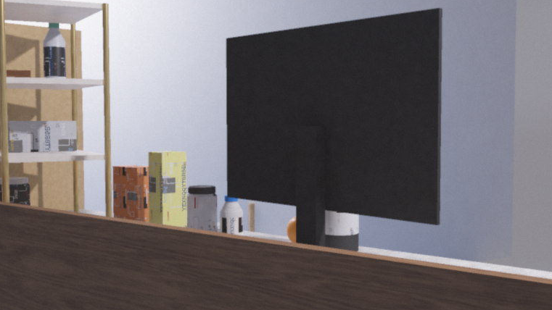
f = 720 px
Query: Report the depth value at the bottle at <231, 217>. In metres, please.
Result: 1.63 m.
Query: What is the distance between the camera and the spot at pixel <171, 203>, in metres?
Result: 1.80 m.
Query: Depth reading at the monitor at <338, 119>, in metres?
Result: 1.34 m.
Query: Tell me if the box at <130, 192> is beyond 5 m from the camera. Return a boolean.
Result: False
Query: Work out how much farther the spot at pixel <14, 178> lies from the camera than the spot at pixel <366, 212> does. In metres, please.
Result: 0.68 m.
